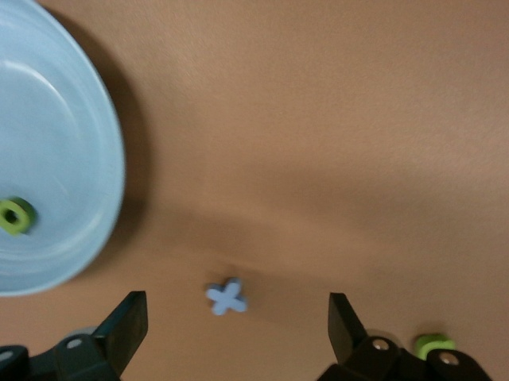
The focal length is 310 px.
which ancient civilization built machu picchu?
the inca
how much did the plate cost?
i can't tell its price from the photo.
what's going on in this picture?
a dark two-fingered gripper is over a brown surface with a few small colorful pieces and a light blue plate on it.
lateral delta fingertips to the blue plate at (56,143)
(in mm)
left 123
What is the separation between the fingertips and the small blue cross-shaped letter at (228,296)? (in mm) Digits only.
56
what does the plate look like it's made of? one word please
plastic
